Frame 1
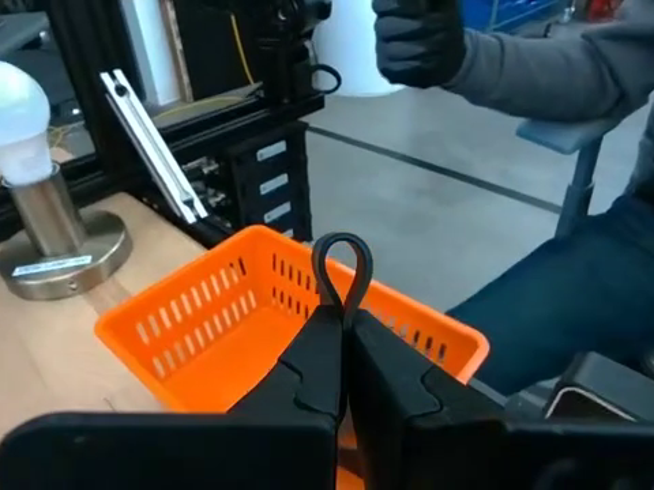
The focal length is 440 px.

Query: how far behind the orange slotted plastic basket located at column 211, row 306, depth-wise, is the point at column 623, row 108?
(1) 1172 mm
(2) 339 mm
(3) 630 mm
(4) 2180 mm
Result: 2
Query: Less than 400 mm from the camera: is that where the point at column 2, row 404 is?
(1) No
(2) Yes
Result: 2
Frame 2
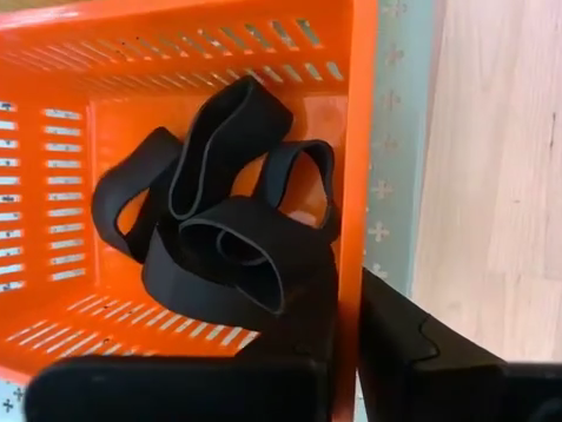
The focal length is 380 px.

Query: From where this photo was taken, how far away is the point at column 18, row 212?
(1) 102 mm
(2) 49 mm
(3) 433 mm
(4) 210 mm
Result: 4
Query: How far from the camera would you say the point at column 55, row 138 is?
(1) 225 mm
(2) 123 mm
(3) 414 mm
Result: 1
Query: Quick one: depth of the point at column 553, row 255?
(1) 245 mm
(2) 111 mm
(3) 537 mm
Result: 1
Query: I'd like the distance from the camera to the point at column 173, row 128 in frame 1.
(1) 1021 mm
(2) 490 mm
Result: 2
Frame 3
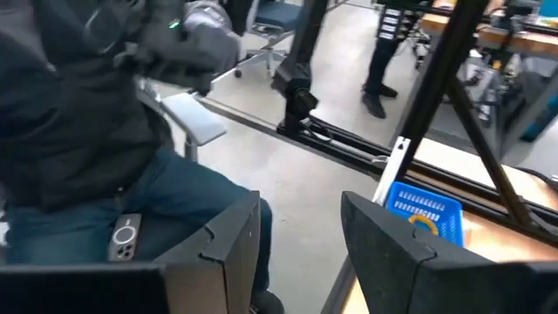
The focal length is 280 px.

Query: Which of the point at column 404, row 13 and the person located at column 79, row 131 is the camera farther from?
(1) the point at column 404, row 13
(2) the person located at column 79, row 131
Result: 1
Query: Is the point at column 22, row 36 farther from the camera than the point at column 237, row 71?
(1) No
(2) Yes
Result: 1
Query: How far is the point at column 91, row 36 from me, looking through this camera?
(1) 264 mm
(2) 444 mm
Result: 2
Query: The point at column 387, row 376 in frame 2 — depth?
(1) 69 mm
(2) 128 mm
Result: 1
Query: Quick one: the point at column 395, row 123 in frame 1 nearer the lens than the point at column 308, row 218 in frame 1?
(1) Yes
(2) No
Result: 2
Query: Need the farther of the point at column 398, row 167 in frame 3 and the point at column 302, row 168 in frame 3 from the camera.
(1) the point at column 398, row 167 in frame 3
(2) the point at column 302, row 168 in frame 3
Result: 2
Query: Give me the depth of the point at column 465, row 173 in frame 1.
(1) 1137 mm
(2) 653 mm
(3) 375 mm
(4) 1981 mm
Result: 4
